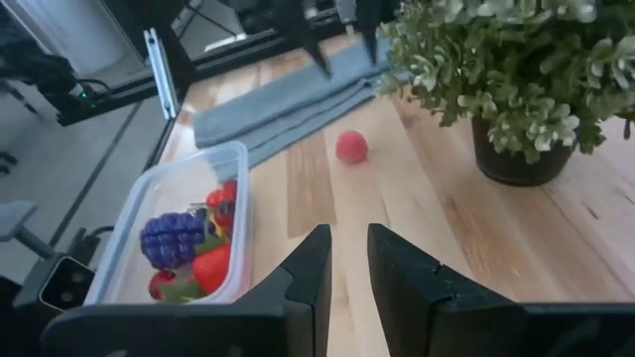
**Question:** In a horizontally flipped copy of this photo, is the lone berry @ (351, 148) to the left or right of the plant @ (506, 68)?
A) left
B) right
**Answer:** B

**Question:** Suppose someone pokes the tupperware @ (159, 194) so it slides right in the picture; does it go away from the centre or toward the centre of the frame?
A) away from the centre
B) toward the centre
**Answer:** B

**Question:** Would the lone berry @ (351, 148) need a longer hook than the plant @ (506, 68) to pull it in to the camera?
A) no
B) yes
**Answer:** B

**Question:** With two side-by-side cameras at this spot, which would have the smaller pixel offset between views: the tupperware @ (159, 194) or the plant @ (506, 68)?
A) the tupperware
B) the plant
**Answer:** A

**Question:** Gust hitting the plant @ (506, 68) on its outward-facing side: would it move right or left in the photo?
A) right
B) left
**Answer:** B

